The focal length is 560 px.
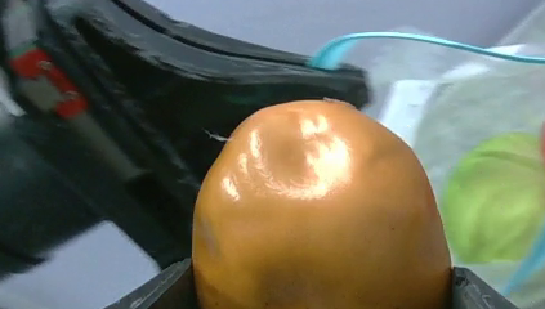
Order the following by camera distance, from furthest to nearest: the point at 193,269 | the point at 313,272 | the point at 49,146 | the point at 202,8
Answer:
the point at 202,8 → the point at 49,146 → the point at 193,269 → the point at 313,272

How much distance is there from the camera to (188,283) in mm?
133

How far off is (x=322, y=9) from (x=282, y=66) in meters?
0.353

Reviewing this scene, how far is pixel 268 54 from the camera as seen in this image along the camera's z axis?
21.2 centimetres

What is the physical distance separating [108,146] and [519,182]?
23.8cm

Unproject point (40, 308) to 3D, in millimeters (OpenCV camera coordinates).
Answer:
(-270, 182, 681)

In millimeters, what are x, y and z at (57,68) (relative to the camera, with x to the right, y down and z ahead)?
(-56, -22, 159)

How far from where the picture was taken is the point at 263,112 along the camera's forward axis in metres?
0.137

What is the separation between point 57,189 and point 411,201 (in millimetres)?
115

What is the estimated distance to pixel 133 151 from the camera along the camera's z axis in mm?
176

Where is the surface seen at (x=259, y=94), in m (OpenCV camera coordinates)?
(-0.004, -0.021, 0.200)

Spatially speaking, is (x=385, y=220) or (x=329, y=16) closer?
(x=385, y=220)

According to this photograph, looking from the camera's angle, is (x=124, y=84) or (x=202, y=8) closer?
(x=124, y=84)

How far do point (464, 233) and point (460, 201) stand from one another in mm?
21

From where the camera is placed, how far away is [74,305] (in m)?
0.686

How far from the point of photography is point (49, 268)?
657 mm

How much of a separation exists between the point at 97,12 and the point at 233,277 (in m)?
0.089

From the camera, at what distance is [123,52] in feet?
0.556

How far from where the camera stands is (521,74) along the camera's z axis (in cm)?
48.7

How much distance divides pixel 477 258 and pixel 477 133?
197 mm

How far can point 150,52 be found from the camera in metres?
0.175

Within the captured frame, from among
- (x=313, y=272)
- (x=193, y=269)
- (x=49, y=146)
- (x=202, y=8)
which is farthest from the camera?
(x=202, y=8)

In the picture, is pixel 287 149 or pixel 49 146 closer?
pixel 287 149
